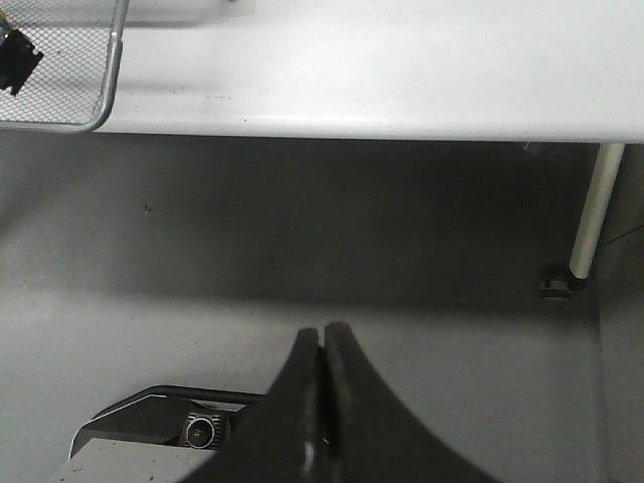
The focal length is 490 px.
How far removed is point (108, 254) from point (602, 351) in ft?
3.11

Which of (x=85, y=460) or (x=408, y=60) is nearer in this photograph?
(x=408, y=60)

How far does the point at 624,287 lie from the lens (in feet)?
2.69

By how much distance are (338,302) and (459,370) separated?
0.26 metres

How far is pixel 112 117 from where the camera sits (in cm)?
39.4

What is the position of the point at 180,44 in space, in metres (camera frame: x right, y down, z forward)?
(-0.119, -0.152, 0.406)

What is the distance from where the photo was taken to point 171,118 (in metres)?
0.39

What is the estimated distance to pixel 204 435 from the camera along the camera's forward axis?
883 mm

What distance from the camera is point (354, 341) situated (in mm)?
103

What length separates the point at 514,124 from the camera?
36.2 cm

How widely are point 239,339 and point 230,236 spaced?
20.2 cm

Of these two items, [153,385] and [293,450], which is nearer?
[293,450]

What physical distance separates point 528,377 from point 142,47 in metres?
0.83

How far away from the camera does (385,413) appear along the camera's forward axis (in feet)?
0.25

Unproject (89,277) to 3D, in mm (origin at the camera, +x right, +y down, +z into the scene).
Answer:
(-470, 92, 985)

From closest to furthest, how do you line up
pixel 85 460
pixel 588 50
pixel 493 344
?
pixel 588 50
pixel 85 460
pixel 493 344

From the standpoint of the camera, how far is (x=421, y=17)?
0.39 metres

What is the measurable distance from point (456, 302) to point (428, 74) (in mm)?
637

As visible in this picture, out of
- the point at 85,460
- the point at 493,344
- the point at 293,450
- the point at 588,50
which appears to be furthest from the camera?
the point at 493,344

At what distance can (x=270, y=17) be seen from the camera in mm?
405

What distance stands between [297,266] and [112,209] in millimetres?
394

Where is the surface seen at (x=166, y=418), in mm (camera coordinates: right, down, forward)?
(-293, 344, 912)

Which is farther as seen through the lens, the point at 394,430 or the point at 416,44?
the point at 416,44
